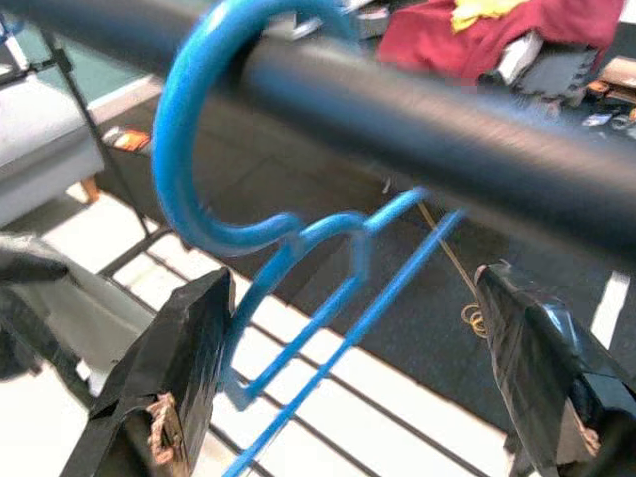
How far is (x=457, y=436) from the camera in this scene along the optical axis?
0.82m

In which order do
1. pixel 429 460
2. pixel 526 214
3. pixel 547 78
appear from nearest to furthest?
pixel 526 214 < pixel 429 460 < pixel 547 78

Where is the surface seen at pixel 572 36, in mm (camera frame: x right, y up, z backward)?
(643, 510, -1016)

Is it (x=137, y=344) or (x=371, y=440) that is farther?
(x=371, y=440)

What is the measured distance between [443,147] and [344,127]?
0.053ft

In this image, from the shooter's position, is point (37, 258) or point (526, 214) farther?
point (37, 258)

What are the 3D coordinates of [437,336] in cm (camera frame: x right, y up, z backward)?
(28.3, -23.2, -96.2)

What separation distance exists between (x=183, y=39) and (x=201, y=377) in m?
0.07

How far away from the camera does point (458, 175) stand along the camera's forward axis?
0.06m

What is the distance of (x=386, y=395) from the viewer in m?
0.88

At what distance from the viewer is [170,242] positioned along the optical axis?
3.971 ft

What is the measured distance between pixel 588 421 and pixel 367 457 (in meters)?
0.85

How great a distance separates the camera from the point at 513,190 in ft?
0.19

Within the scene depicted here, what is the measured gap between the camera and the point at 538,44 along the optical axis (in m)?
1.00

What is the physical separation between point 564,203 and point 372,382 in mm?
911

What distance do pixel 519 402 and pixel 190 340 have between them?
66mm

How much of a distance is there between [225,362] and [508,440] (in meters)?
0.89

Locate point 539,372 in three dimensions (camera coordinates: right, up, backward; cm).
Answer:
(4.1, -2.5, -7.5)

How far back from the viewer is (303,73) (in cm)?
7.2

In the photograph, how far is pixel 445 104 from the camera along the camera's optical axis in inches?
2.41

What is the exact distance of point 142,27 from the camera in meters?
0.08

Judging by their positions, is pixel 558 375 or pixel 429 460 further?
pixel 429 460

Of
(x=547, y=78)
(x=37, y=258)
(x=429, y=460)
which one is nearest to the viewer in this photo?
(x=37, y=258)
